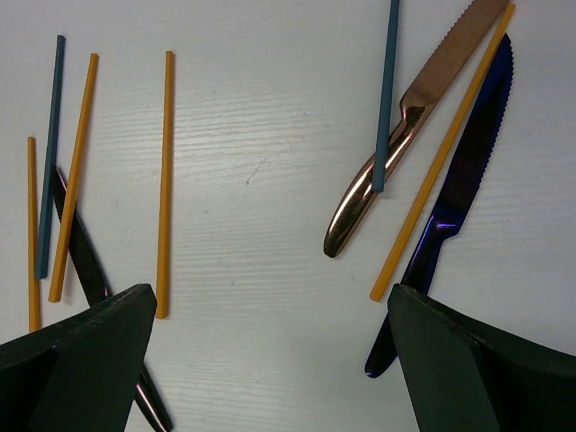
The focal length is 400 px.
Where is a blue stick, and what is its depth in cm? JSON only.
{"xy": [57, 85], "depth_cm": 29.6}
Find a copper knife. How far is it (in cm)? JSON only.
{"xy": [462, 40], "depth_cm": 22.6}
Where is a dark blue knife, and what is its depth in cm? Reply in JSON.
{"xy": [477, 140], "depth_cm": 22.5}
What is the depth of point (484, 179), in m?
0.226
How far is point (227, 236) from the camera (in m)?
0.266
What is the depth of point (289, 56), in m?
0.254
